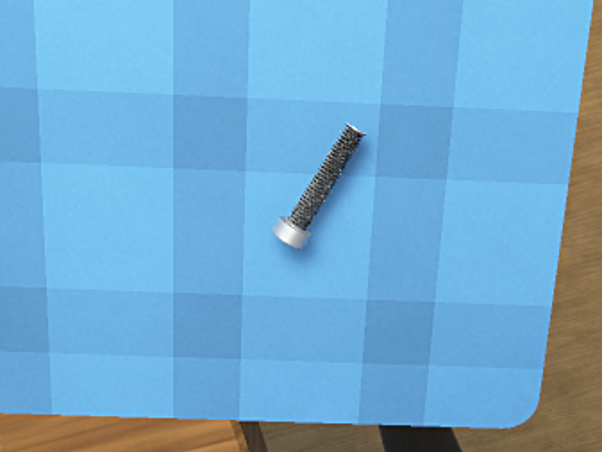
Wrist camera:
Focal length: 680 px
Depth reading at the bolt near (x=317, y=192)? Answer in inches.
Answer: around 6.5 inches
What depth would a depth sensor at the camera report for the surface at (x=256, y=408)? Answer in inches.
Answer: around 7.3 inches
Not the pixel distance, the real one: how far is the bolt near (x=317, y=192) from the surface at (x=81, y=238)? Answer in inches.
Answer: around 2.4 inches
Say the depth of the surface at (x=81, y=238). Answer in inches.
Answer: around 6.9 inches
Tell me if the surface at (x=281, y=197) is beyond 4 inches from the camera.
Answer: yes
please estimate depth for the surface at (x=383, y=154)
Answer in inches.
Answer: around 6.7 inches
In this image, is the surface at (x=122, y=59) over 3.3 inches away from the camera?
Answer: yes
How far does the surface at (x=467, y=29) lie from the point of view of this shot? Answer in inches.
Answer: around 6.5 inches
